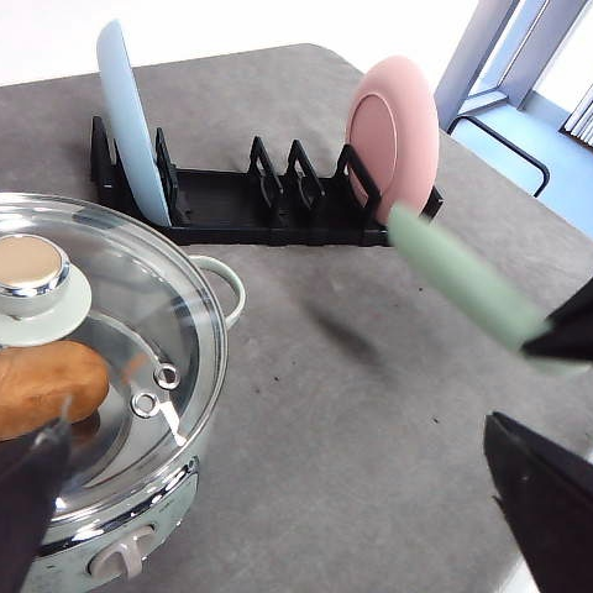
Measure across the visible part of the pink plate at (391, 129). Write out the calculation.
Physical span ≈ 17.3 cm
Edge pixels: (370, 69), (424, 207)
Span in pixels = √((424 - 370)² + (207 - 69)²) = 148 px
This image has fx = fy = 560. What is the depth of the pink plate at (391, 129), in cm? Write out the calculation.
Depth = focal length · physical span / span in pixels = 560 · 17.3 / 148 = 65.5 cm
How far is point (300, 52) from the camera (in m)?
1.09
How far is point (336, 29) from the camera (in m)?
1.18
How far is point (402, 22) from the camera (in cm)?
134.6
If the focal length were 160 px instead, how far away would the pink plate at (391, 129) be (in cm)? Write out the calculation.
Depth = focal length · physical span / span in pixels = 160 · 17.3 / 148 = 18.7 cm
